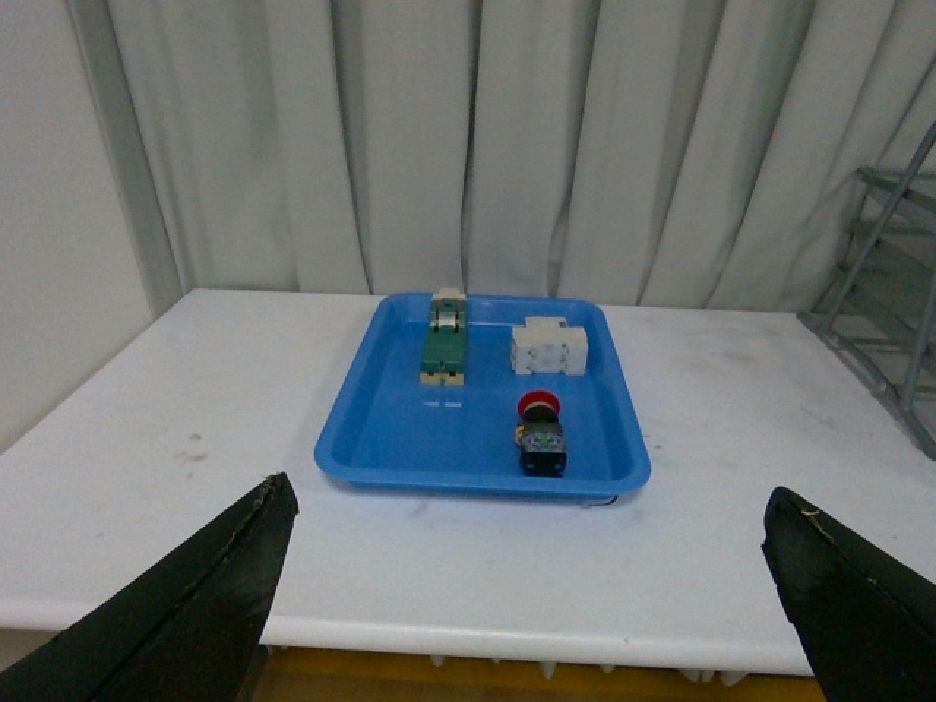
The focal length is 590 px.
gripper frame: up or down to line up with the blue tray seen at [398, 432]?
You'd move down.
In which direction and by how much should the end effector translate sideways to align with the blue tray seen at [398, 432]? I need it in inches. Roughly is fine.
That's 3 inches to the left.
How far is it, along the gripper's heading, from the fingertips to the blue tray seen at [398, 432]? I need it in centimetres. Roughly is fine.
35 centimetres from the fingertips.
